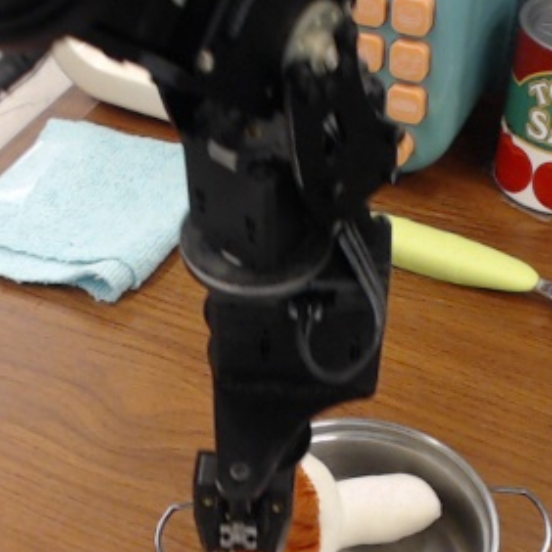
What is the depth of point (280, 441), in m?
0.323
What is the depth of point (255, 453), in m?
0.321
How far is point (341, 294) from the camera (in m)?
0.303
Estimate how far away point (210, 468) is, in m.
0.335
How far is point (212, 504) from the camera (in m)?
0.339
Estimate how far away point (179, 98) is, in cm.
28.5
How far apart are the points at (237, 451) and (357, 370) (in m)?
0.040
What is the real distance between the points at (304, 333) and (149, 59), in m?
0.112
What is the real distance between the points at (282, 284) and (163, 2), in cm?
9.4
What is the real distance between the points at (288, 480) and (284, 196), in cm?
8.7
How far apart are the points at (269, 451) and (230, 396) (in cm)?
2.2
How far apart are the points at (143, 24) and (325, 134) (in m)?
0.075
